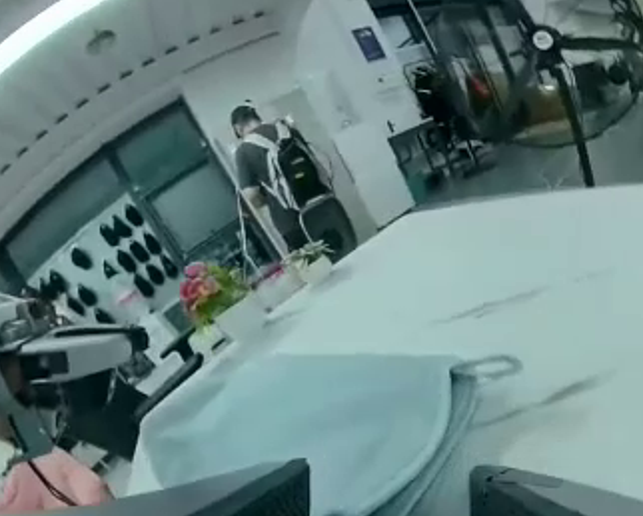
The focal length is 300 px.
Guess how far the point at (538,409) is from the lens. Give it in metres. The camera is 0.117 m from the point at (538,409).
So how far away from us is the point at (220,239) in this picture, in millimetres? Roughly 3366 mm from the viewpoint.
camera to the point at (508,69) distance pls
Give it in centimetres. It's 440.0 cm away.
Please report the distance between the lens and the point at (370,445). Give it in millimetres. Looks like 152 mm.
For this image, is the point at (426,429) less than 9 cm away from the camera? No
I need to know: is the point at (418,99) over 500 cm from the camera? No
